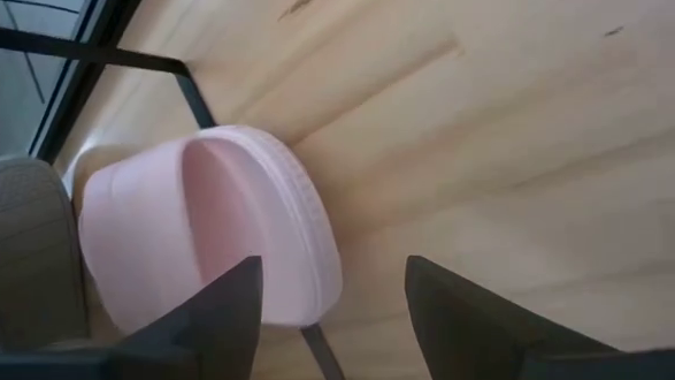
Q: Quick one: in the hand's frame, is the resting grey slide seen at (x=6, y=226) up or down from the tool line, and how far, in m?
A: You'd move 0.071 metres down.
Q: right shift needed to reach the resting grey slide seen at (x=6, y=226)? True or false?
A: False
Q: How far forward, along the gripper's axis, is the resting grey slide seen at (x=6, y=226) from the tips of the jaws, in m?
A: Something like 0.189 metres.
